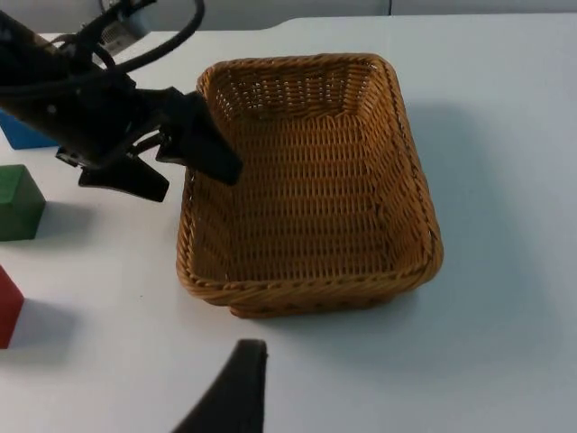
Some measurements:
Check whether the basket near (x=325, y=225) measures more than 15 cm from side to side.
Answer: Yes
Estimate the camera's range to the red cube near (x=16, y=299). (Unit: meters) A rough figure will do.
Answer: Approx. 0.46 m
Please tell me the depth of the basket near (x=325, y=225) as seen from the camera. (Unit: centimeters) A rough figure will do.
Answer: Approx. 51 cm
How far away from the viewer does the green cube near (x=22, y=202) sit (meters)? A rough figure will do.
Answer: Approx. 0.50 m
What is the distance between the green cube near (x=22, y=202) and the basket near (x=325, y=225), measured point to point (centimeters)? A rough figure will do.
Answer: Approx. 27 cm
